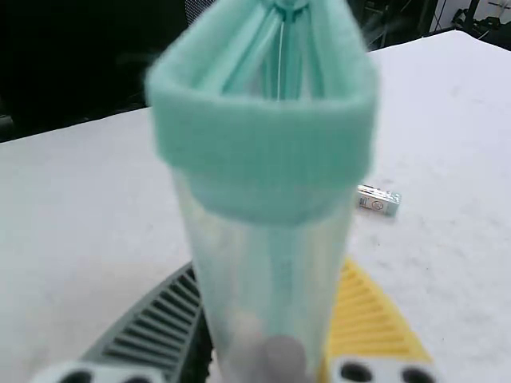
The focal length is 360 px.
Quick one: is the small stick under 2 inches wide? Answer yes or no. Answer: yes
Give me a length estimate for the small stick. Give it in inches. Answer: approx. 1.5 inches
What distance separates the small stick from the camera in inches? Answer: approx. 12.6 inches
